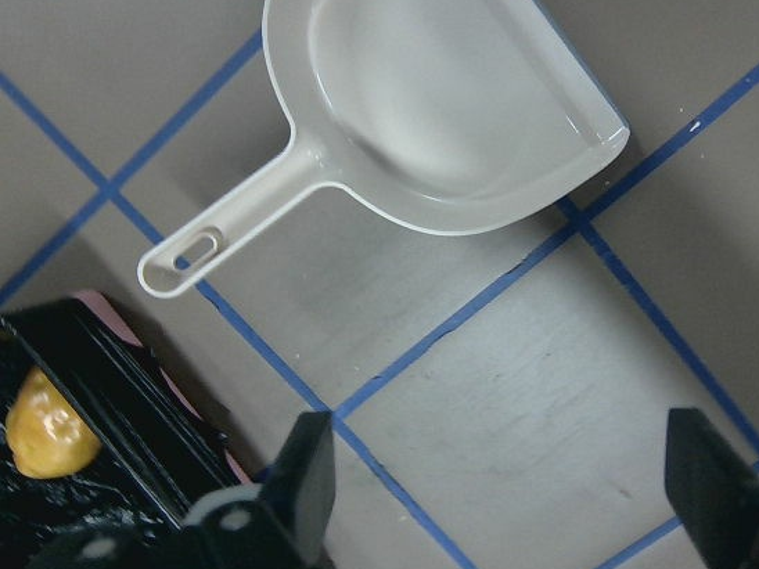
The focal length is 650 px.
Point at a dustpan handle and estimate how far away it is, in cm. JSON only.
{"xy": [180, 260], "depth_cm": 40.9}
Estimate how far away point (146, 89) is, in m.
0.446
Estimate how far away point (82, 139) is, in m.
0.456
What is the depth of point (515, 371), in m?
0.482
